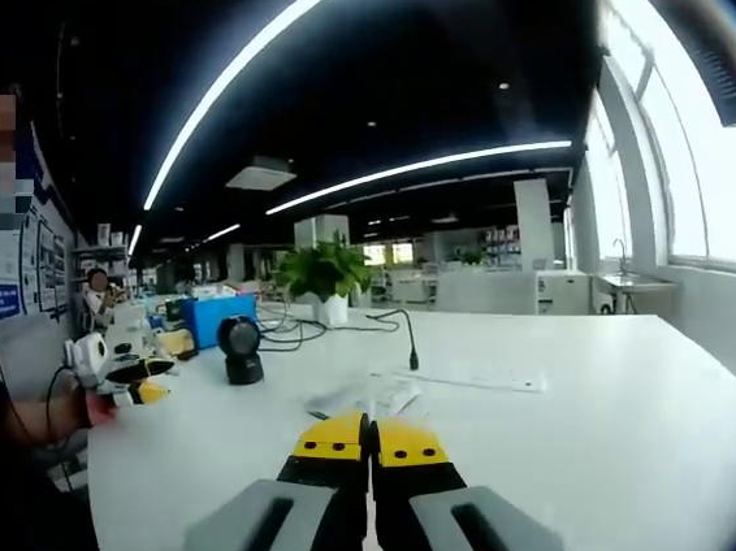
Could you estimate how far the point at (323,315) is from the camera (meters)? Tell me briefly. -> The distance from the camera to the point at (323,315) is 1.023 meters.
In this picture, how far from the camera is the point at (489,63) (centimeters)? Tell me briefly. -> From the lens, the point at (489,63) is about 180.7 centimeters away.
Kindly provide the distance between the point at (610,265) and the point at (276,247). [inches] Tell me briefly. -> The distance of the point at (610,265) from the point at (276,247) is about 227.7 inches.
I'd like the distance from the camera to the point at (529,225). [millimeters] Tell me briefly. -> In camera coordinates, the point at (529,225) has a depth of 4500 millimeters.
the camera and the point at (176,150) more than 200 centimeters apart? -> Yes.
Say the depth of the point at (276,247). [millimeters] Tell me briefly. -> Along the camera's viewing axis, the point at (276,247) is 5589 millimeters out.
